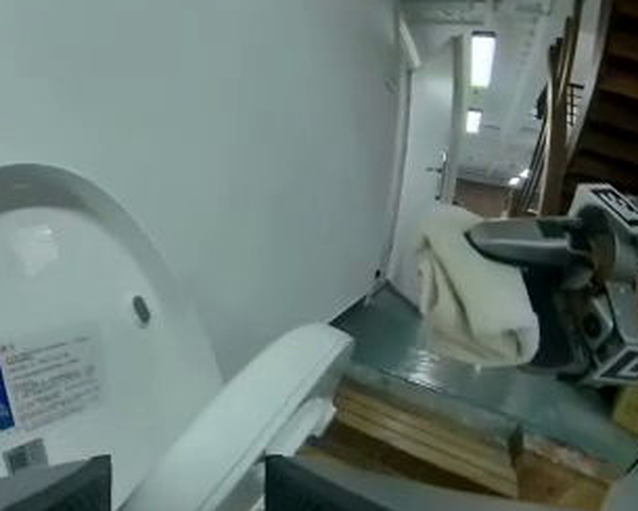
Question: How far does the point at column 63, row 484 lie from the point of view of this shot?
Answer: 43 mm

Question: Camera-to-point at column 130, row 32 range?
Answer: 424 mm

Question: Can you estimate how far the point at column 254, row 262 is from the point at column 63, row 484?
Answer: 855 mm

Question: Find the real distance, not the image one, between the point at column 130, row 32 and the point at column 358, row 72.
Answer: 1232 mm

